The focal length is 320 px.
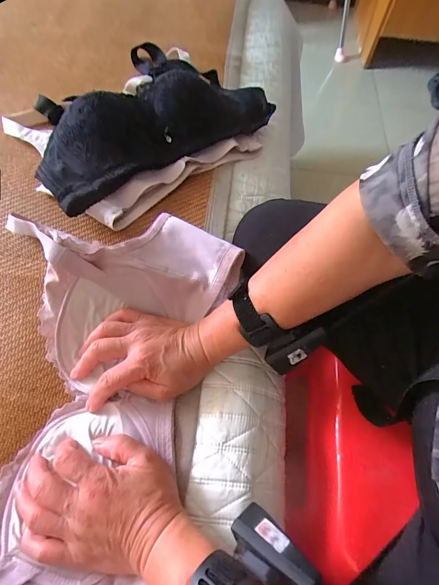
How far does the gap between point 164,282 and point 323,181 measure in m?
1.037

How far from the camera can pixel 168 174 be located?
430mm

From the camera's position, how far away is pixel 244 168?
19.13 inches

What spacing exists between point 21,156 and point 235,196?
0.973ft

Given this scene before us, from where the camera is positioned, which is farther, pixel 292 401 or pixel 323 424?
pixel 292 401

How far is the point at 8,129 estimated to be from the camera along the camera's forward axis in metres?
0.433

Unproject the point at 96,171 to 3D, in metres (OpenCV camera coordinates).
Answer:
(-0.148, -0.145, 0.388)

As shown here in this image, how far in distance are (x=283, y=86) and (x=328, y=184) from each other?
2.058ft

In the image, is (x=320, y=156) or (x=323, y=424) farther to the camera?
(x=320, y=156)

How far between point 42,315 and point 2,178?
0.219m

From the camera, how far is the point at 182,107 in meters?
0.444

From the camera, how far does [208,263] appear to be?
0.366m

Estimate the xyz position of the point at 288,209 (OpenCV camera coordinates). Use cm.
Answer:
(8.3, -9.9, 38.5)

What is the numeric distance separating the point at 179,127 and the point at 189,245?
192mm

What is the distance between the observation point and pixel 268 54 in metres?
0.630

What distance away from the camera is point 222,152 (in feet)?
1.533

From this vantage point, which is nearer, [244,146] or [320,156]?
[244,146]

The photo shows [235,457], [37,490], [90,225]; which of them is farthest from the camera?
[90,225]

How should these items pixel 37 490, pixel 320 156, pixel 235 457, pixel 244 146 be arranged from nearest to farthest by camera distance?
pixel 37 490 → pixel 235 457 → pixel 244 146 → pixel 320 156

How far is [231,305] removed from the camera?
31.1cm

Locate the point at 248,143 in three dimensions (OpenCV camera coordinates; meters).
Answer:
(0.045, -0.227, 0.491)

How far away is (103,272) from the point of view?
33.7 cm

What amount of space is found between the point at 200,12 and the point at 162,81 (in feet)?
1.056
